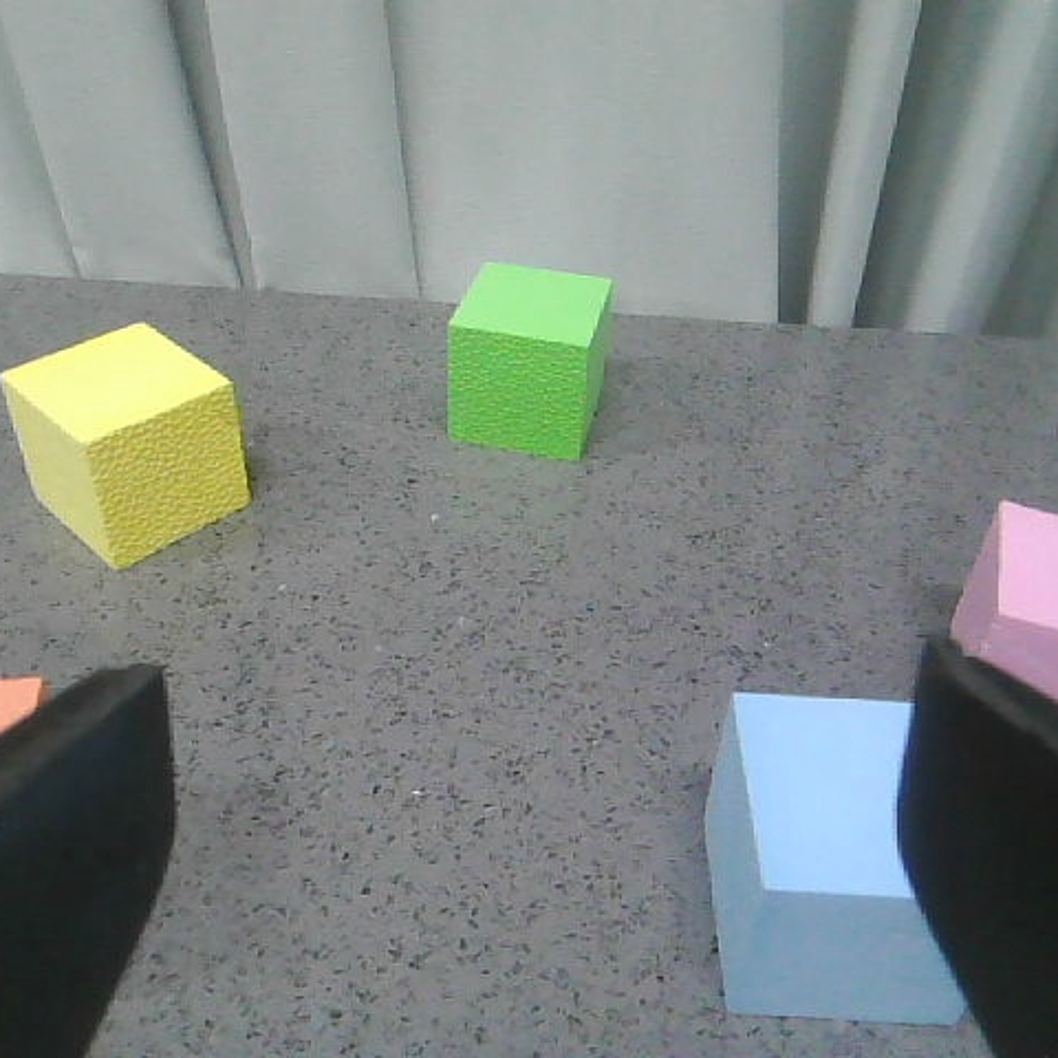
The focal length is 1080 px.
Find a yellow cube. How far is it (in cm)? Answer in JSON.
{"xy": [126, 437], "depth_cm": 38.7}
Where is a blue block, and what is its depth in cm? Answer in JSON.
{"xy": [821, 871], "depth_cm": 25.9}
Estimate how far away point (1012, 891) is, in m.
0.09
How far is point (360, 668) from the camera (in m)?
0.38
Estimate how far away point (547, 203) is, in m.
0.56
